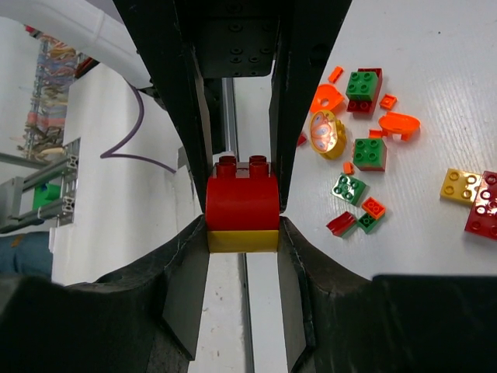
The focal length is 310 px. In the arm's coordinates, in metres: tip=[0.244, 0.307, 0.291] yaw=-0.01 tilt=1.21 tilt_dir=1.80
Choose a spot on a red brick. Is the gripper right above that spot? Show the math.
Red brick: pixel (484, 203)
Where the gripper would land: (243, 222)
Error right in the image ~ 0.121 m
Error up in the image ~ 0.040 m
Image right, in the arm's axes = (cos(yaw), sin(yaw)) = (cos(-0.01), sin(-0.01)) = (1.000, -0.010)
Image up, in the arm's axes = (-sin(yaw), cos(yaw)) = (0.010, 1.000)
Move = error right * image right + error up * image up = 0.121 * (1.000, -0.010) + 0.040 * (0.010, 1.000) = (0.121, 0.039) m
Goal = tip + move = (0.244, 0.307) + (0.121, 0.039) = (0.365, 0.346) m
Length of the move = sqrt(0.121**2 + 0.039**2) = 0.127 m
Lined up (within 0.02 m)? 0.127 >= 0.02, so no
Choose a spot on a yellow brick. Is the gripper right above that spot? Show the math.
Yellow brick: pixel (460, 185)
Where the gripper would land: (243, 222)
Error right in the image ~ 0.104 m
Error up in the image ~ 0.065 m
Image right, in the arm's axes = (cos(yaw), sin(yaw)) = (cos(-0.01), sin(-0.01)) = (1.000, -0.010)
Image up, in the arm's axes = (-sin(yaw), cos(yaw)) = (0.010, 1.000)
Move = error right * image right + error up * image up = 0.104 * (1.000, -0.010) + 0.065 * (0.010, 1.000) = (0.105, 0.064) m
Goal = tip + move = (0.244, 0.307) + (0.105, 0.064) = (0.349, 0.371) m
Length of the move = sqrt(0.105**2 + 0.064**2) = 0.123 m
Lined up (within 0.02 m)? 0.123 >= 0.02, so no
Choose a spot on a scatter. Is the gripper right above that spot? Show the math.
Scatter: pixel (359, 148)
Where the gripper would land: (243, 222)
Error right in the image ~ 0.007 m
Error up in the image ~ 0.121 m
Image right, in the arm's axes = (cos(yaw), sin(yaw)) = (cos(-0.01), sin(-0.01)) = (1.000, -0.010)
Image up, in the arm's axes = (-sin(yaw), cos(yaw)) = (0.010, 1.000)
Move = error right * image right + error up * image up = 0.007 * (1.000, -0.010) + 0.121 * (0.010, 1.000) = (0.008, 0.121) m
Goal = tip + move = (0.244, 0.307) + (0.008, 0.121) = (0.252, 0.428) m
Length of the move = sqrt(0.008**2 + 0.121**2) = 0.121 m
Lined up (within 0.02 m)? 0.121 >= 0.02, so no
